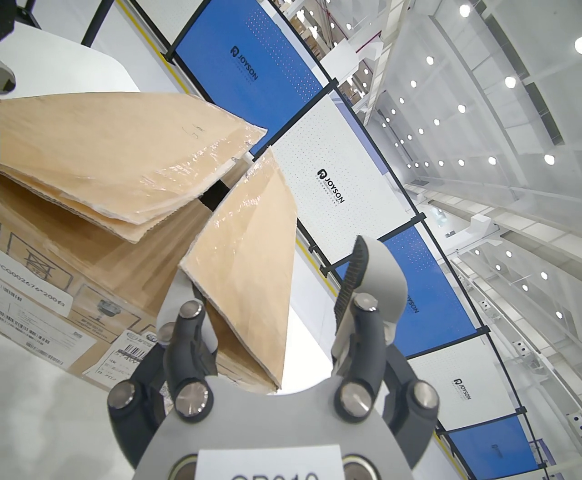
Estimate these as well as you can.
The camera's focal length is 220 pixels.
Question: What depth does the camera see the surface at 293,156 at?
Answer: 2.30 m

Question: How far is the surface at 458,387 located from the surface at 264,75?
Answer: 4.05 m

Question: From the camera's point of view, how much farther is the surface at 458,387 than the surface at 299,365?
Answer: 2.05 m

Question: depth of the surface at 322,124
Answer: 2.11 m

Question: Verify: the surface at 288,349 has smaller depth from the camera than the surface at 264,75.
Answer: Yes

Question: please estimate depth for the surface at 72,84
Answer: 0.35 m

